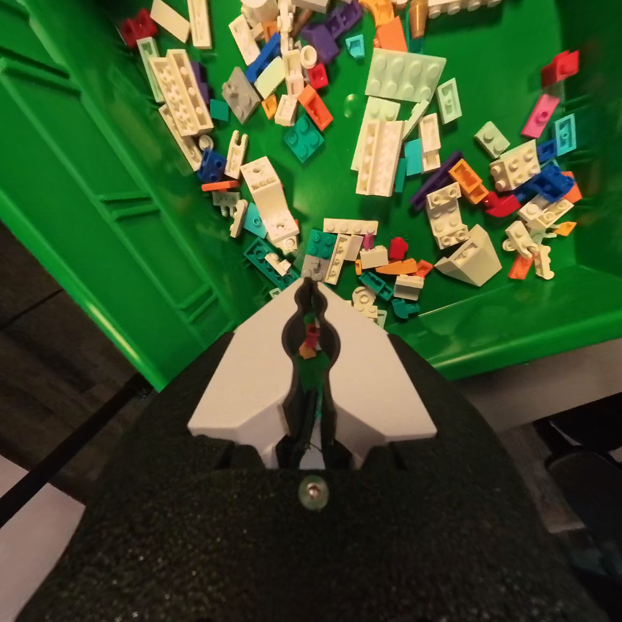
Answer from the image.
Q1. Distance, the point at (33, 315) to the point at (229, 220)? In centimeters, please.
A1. 156.9

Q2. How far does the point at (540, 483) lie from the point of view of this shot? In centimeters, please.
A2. 132.8

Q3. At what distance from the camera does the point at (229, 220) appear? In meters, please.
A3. 0.166

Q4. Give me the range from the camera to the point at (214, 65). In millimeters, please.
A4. 131

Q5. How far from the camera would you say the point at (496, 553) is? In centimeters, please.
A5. 4.3

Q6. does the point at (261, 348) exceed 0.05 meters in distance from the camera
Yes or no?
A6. Yes.

